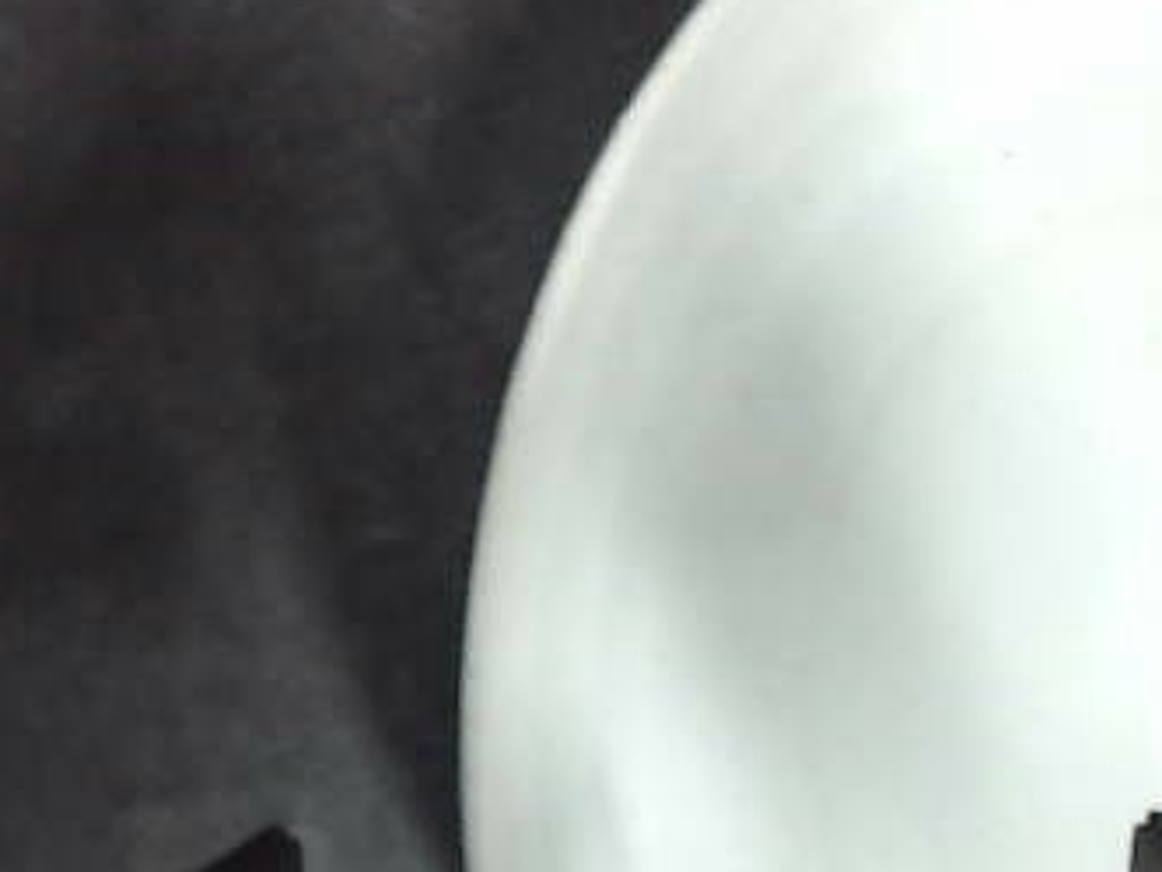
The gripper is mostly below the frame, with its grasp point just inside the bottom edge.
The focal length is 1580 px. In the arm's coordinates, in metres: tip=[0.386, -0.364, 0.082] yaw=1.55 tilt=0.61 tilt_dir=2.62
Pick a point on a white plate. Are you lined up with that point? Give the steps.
White plate: pixel (1153, 523)
Spot straight below the gripper: (614, 843)
Offset right in the image ≈ 0.069 m
Offset up in the image ≈ 0.036 m
Image right, in the arm's axes = (cos(yaw), sin(yaw)) = (cos(1.55), sin(1.55)) = (0.021, 1.000)
Image up, in the arm's axes = (-sin(yaw), cos(yaw)) = (-1.000, 0.021)
Move = offset right * image right + offset up * image up = 0.069 * (0.021, 1.000) + 0.036 * (-1.000, 0.021) = (-0.035, 0.070) m
Goal = tip + move = (0.386, -0.364) + (-0.035, 0.070) = (0.351, -0.294) m
Distance to move = sqrt((-0.035)^2 + 0.070^2) = 0.078 m
Lined up (within 0.02 m)? 0.078 >= 0.02, so no
